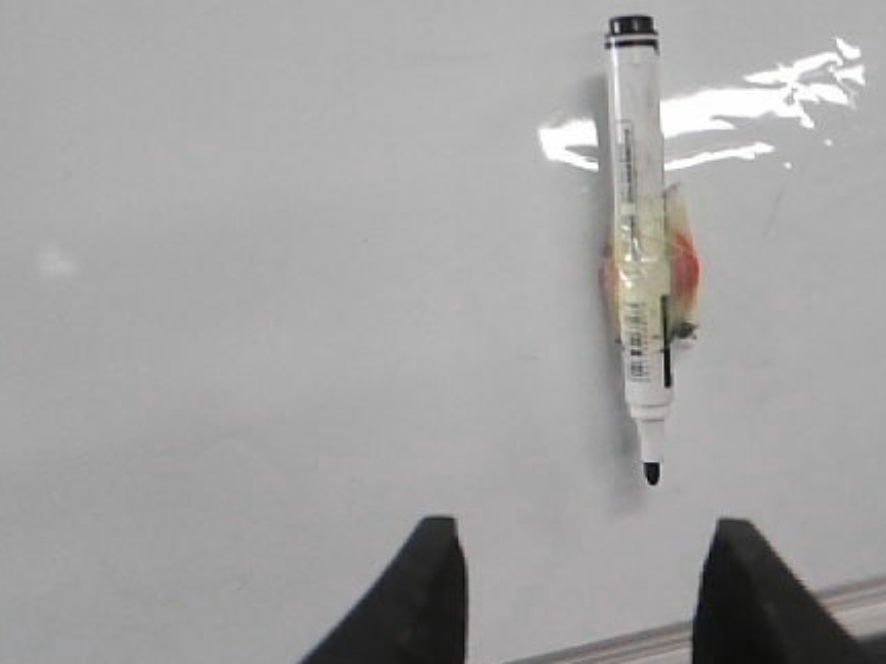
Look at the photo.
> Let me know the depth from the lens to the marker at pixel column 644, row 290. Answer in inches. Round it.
approx. 12 in
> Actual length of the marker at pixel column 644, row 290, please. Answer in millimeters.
approx. 139 mm
